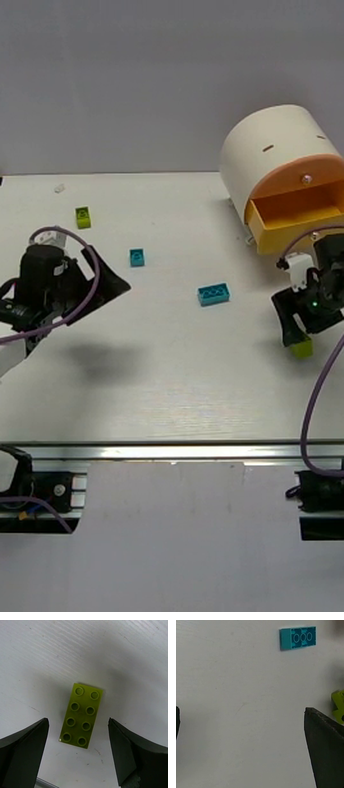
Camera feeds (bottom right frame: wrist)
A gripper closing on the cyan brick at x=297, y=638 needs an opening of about 32 mm.
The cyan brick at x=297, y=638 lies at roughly 355 mm from the camera.
